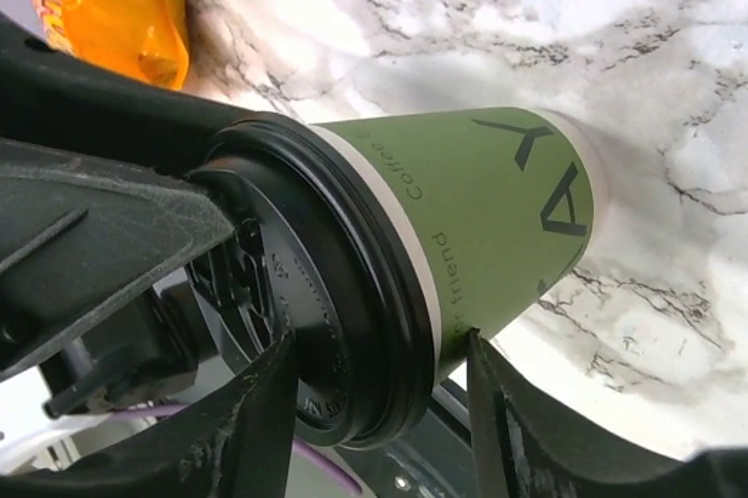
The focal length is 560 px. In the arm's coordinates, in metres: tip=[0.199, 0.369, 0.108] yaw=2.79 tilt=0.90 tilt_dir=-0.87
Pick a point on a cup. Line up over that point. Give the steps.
Cup: pixel (488, 230)
Going straight down, the gripper lands at: (584, 247)
Gap right in the picture ~ 0.014 m (as if seen from straight overhead; perspective puts the point's pixel left of the landing spot)
Gap up in the picture ~ 0.032 m
Picture right, in the arm's axes = (cos(yaw), sin(yaw)) = (cos(2.79), sin(2.79)) = (-0.939, 0.344)
Picture up, in the arm's axes = (-sin(yaw), cos(yaw)) = (-0.344, -0.939)
Move = gap right * picture right + gap up * picture up = 0.014 * (-0.939, 0.344) + 0.032 * (-0.344, -0.939) = (-0.024, -0.025) m
New position = tip + move = (0.199, 0.369) + (-0.024, -0.025) = (0.175, 0.344) m
Length of the move = sqrt((-0.024)**2 + (-0.025)**2) = 0.035 m
Lined up before moving (within 0.02 m)? 0.035 >= 0.02, so no
